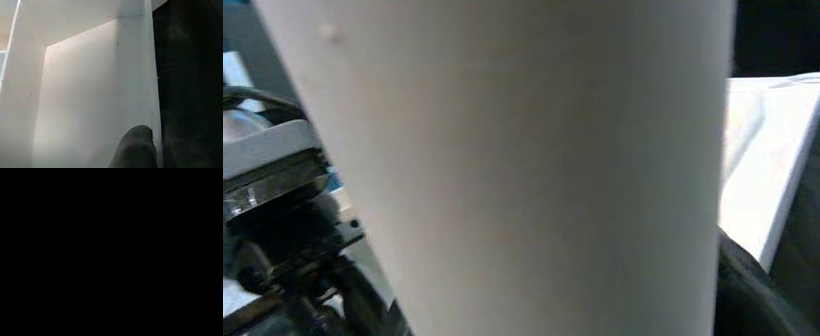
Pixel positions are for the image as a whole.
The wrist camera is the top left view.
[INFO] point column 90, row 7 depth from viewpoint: 164 mm
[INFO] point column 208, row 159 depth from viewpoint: 66 mm
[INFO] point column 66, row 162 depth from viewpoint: 128 mm
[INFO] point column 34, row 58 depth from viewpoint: 160 mm
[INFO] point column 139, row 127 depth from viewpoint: 90 mm
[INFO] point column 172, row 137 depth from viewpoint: 78 mm
